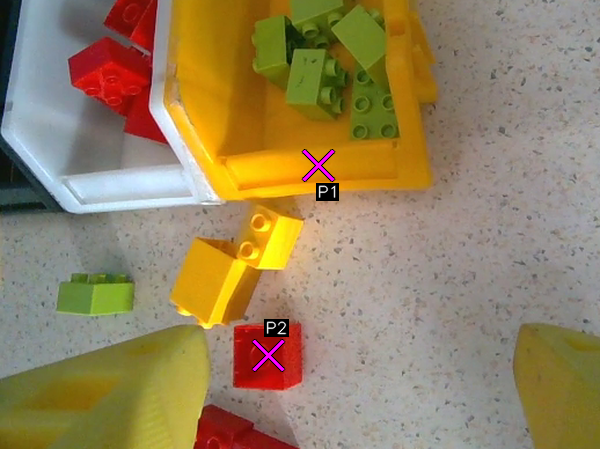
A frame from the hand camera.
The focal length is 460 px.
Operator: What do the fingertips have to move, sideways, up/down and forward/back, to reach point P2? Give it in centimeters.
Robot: 4.7 cm left, 11.5 cm down, 10.3 cm forward.
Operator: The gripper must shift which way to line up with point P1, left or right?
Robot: Left.
